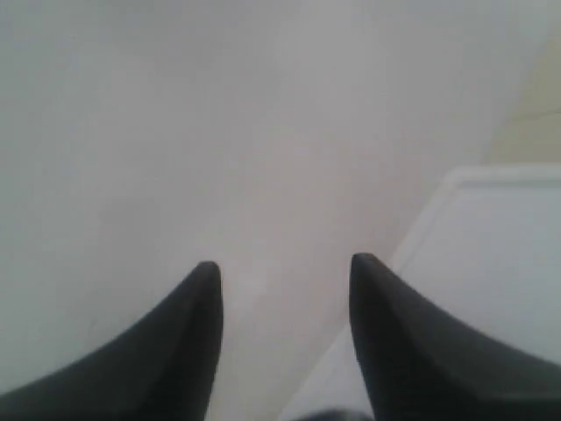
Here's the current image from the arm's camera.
Prompt: Camera-to-surface at (x=399, y=260) range?
Response: Approximately 41.7 centimetres

Prompt: I need to know which is nearer the camera, the surface at (x=535, y=339) or the surface at (x=559, y=214).
Response: The surface at (x=535, y=339)

Prompt: Please tell me the depth of the surface at (x=140, y=28) as seen from the camera.
Response: Approximately 29.9 centimetres

Prompt: Estimate the real-world distance between the surface at (x=36, y=100) and the surface at (x=535, y=339).
Response: Approximately 34.8 centimetres

Prompt: Could you estimate how far the surface at (x=36, y=100) is from the camera?
Response: Approximately 27.3 centimetres

Prompt: Find the distance between the surface at (x=34, y=120) and the camera.
Response: Approximately 27.3 centimetres

Prompt: Now find how far the surface at (x=34, y=120) is from the surface at (x=399, y=260).
Response: Approximately 32.5 centimetres

Prompt: What is the depth value of the surface at (x=19, y=239)?
Response: Approximately 27.4 centimetres

